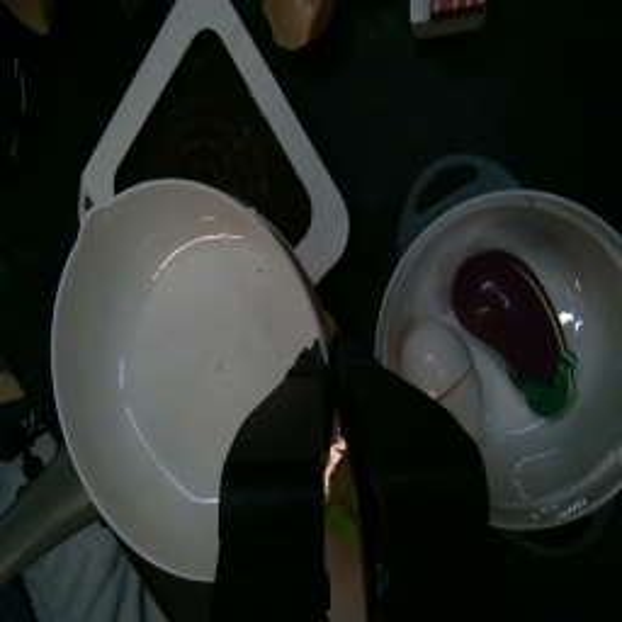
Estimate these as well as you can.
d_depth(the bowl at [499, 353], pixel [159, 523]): 3.5 cm.
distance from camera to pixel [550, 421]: 19.3 cm.
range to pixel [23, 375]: 35.6 cm.
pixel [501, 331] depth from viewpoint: 18.5 cm.
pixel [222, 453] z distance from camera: 16.1 cm.
